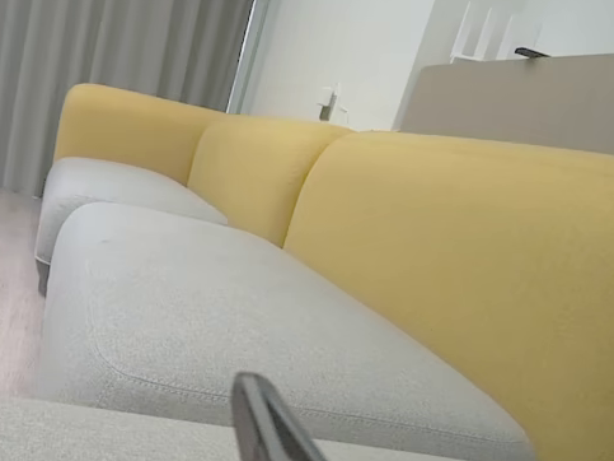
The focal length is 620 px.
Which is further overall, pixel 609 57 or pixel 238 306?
pixel 609 57

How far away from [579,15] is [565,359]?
1.32 meters

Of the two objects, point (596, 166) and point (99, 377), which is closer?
point (99, 377)

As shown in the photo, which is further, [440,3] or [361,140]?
[440,3]

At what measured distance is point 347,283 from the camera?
140.7 cm

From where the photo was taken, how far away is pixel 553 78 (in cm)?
156.8

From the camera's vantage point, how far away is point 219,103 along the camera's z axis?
378.1cm

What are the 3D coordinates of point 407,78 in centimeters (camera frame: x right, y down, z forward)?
(26.6, -42.6, 206.5)

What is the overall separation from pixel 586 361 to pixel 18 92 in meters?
3.26

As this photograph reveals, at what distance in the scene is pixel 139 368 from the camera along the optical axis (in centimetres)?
61.5

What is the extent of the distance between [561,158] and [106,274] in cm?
68.7

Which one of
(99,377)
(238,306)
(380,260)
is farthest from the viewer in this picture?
(380,260)

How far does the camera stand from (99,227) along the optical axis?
1214 millimetres

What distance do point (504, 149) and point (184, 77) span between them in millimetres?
2778

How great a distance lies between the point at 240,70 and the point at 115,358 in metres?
3.23

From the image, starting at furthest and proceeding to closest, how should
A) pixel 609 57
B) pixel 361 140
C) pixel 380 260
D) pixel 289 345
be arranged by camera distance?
pixel 361 140
pixel 609 57
pixel 380 260
pixel 289 345

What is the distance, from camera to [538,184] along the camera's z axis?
1.05 m

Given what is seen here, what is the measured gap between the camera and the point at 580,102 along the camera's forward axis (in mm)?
1477

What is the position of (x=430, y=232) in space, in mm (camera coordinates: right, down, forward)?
(204, 10, 1210)

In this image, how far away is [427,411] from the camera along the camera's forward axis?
0.74m

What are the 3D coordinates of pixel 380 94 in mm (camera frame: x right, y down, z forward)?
(207, -410, 2193)

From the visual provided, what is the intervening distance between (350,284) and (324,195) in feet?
1.07

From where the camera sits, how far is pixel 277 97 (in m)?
3.04
